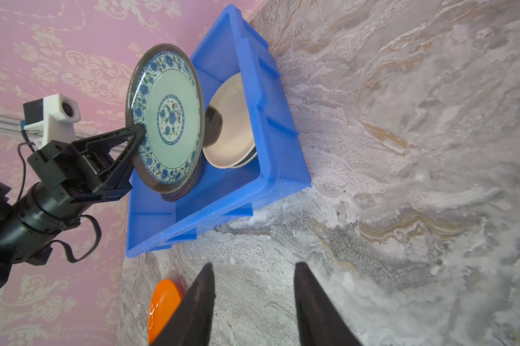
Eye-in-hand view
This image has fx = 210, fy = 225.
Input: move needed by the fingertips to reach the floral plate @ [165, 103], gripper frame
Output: left by 101 mm, then up by 27 mm, then forward by 187 mm
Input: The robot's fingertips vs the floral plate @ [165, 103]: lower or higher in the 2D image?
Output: lower
